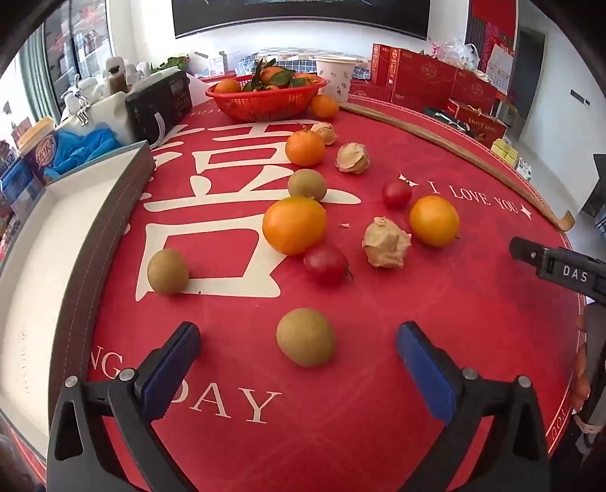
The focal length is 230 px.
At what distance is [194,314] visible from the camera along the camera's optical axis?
0.12m

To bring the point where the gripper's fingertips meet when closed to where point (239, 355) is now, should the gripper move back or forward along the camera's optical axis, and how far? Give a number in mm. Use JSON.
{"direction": "back", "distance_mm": 24}

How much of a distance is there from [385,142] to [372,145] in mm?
25

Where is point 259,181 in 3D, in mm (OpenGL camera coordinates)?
(-32, 65, -186)

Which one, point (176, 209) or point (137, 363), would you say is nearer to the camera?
point (137, 363)

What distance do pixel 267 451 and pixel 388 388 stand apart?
0.07m

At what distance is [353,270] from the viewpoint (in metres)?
0.14

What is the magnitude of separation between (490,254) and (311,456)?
19.0 centimetres

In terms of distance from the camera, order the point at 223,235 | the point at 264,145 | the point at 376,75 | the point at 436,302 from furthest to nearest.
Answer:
the point at 376,75 → the point at 264,145 → the point at 223,235 → the point at 436,302

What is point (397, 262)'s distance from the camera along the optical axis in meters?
0.12

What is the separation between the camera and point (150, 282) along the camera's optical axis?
112mm

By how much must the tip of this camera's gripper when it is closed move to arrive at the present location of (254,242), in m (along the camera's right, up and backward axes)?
(-0.027, 0.046, -0.018)

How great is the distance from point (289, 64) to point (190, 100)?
1182 mm

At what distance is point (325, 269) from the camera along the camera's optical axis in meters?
0.12

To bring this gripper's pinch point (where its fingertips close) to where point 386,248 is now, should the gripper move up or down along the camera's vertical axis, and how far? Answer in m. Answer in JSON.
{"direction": "up", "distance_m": 0.040}

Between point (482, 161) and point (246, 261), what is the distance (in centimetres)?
33.3

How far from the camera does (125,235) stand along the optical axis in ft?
0.51

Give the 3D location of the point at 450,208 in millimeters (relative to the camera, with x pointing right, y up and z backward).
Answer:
(101, 33, -127)

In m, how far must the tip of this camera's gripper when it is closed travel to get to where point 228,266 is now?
0.05

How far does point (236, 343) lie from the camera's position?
11.0cm

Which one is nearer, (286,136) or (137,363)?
(137,363)

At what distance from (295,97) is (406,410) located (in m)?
0.32

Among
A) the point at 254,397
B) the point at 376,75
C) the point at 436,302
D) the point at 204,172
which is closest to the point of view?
the point at 254,397

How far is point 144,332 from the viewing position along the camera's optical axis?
11.1 centimetres

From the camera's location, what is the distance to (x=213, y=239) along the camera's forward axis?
15.0 centimetres

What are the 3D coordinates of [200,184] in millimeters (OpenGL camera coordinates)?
(-86, 67, -188)

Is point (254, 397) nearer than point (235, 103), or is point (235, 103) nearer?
point (254, 397)
